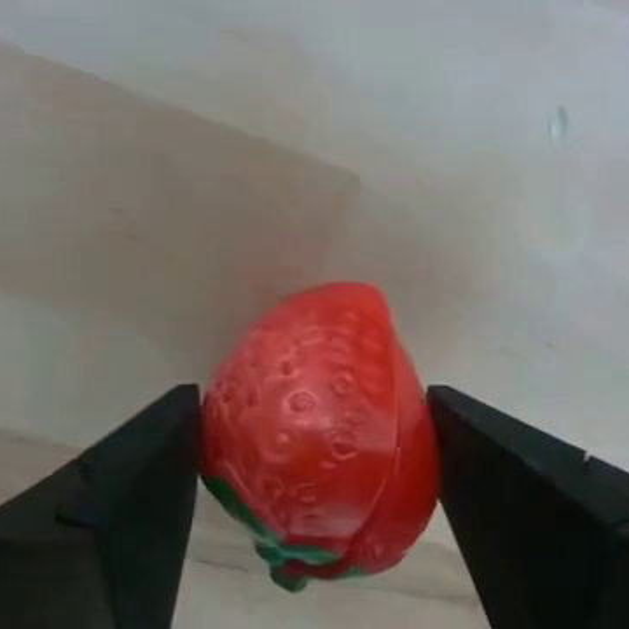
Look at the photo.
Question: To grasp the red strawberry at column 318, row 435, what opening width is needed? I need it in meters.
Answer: ~0.040 m

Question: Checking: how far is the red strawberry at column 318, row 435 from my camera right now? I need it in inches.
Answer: ~3.4 in

